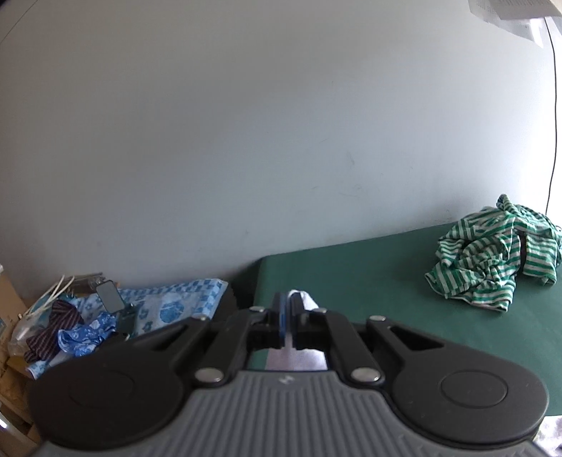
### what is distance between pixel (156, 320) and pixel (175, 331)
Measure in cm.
About 60.3 centimeters.

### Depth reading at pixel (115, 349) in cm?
It's about 6.1 centimeters away.

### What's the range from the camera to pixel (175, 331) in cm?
Roughly 8.1 centimeters from the viewpoint.

